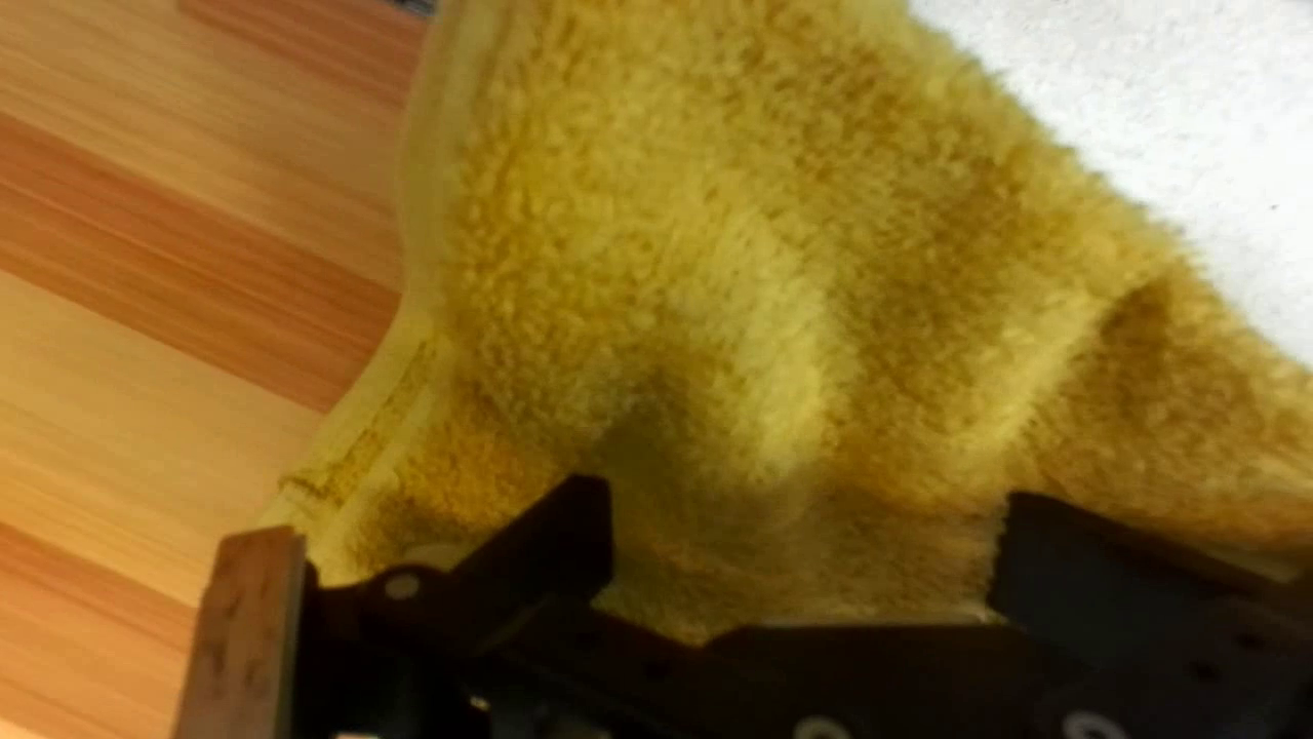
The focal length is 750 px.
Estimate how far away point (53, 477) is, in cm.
16.0
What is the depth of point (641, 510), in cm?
13.9
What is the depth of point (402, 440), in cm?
13.9
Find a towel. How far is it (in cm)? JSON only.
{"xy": [738, 257], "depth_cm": 12.0}
